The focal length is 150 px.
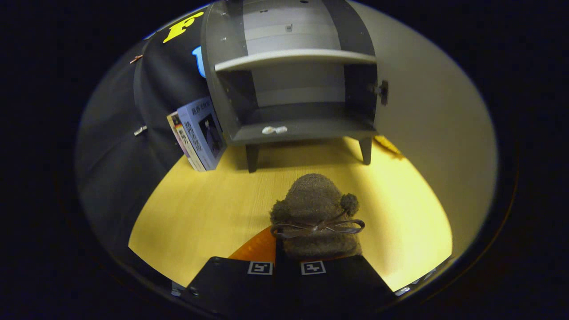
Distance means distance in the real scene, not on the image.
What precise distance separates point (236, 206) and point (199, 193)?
13.6 centimetres

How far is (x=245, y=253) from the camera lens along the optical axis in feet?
0.28

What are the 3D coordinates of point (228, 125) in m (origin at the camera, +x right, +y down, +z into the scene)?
(-0.128, -0.100, 0.282)

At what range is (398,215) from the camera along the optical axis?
21.3 centimetres

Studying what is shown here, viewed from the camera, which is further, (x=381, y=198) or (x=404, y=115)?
(x=381, y=198)

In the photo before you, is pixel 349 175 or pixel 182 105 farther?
pixel 182 105

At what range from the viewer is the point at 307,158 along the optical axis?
1.360ft

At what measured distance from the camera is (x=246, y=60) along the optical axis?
19.4 centimetres

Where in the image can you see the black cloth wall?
[119, 147]

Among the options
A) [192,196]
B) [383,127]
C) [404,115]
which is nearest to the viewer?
[404,115]

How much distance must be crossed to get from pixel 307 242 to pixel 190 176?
46.1cm

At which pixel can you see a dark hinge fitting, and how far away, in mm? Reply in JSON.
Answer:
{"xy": [382, 91], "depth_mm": 204}

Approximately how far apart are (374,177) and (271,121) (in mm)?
306

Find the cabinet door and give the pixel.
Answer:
[426,111]

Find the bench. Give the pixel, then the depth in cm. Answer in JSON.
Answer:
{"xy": [191, 208], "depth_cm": 29.4}

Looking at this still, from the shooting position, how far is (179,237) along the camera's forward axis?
221 millimetres

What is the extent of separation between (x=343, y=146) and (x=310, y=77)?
1.057 feet

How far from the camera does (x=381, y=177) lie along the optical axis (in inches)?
12.22

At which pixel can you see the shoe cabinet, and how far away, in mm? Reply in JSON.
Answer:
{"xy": [291, 80], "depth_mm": 459}

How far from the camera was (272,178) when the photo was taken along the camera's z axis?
35.9cm

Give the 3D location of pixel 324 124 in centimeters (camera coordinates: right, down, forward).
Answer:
(8.1, -10.6, 30.9)

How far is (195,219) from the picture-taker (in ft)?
0.87
